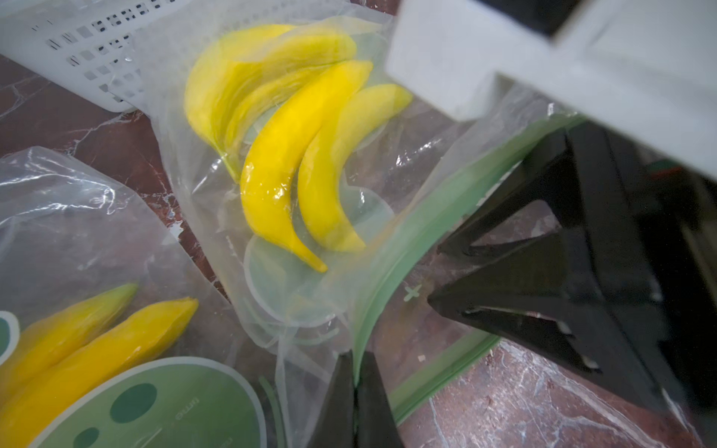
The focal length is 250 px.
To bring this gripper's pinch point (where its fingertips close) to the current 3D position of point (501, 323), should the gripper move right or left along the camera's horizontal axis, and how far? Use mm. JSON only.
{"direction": "right", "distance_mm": 66}

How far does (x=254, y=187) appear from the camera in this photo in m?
0.168

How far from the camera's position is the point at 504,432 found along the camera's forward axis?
0.484 ft

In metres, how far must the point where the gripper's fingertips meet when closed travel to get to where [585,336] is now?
0.072

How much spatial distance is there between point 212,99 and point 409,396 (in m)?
0.227

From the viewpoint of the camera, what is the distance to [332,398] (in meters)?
0.072

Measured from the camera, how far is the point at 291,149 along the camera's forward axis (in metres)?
0.174

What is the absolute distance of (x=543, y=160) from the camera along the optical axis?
10.2cm

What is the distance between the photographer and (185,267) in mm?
182

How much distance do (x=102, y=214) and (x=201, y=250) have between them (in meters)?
0.066

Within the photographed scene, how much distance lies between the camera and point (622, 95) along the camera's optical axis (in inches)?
1.73

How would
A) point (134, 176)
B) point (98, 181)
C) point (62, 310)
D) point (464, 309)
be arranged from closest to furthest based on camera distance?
point (464, 309) → point (62, 310) → point (98, 181) → point (134, 176)

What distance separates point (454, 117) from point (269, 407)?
17.6cm

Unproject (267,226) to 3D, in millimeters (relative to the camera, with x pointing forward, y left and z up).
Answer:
(167, 60, -2)

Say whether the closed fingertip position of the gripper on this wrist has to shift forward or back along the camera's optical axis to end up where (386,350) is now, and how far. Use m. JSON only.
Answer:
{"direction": "forward", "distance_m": 0.070}

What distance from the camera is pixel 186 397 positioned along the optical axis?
13.5 cm

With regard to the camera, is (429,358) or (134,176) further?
(134,176)

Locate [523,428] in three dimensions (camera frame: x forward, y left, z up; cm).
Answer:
(14.8, -9.8, -11.4)

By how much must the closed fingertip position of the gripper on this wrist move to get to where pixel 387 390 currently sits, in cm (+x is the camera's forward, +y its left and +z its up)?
(6.2, -1.9, -4.8)

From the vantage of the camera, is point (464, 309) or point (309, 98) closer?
point (464, 309)

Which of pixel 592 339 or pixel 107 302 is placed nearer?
pixel 592 339

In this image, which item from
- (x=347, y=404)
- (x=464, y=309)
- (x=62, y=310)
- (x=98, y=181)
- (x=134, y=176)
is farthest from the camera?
(x=134, y=176)

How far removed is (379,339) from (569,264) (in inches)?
4.93

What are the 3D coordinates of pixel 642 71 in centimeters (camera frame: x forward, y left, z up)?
(4.2, -4.7, 2.4)

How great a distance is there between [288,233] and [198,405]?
10.0 cm

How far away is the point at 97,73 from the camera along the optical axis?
8.05 inches

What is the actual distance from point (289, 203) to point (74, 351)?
0.148 meters
